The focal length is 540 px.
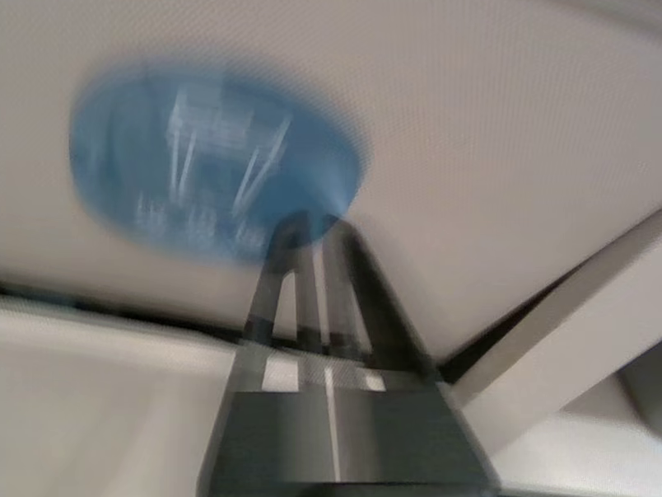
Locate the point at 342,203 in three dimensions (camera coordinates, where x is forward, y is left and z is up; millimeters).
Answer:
(192, -3, 16)

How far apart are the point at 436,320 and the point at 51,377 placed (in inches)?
7.24

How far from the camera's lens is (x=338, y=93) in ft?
0.531

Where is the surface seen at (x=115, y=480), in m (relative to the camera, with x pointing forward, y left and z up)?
(0.327, 0.139, -0.150)

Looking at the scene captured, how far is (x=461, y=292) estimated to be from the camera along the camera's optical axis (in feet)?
0.794

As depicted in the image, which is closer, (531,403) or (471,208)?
(471,208)

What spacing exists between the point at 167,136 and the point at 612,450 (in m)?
0.473

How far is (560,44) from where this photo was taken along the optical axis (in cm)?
15.9

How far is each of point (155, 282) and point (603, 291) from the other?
0.183m

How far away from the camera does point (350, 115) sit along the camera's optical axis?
0.168 m

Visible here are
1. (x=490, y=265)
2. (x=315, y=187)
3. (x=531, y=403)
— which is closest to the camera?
(x=315, y=187)

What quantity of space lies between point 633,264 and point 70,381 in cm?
24.8

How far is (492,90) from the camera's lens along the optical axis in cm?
16.8

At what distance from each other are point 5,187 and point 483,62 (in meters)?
0.161

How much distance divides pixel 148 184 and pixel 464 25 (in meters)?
0.109

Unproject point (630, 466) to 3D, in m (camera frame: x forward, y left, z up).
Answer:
(0.473, -0.247, -0.182)

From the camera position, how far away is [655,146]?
191 millimetres

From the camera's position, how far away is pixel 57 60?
14.3cm

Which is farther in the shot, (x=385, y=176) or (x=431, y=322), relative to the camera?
(x=431, y=322)

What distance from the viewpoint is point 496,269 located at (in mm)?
233

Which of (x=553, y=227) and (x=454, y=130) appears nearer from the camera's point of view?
(x=454, y=130)

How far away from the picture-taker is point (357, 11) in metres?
0.144

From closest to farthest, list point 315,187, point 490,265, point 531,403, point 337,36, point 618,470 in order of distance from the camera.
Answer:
point 337,36 → point 315,187 → point 490,265 → point 531,403 → point 618,470
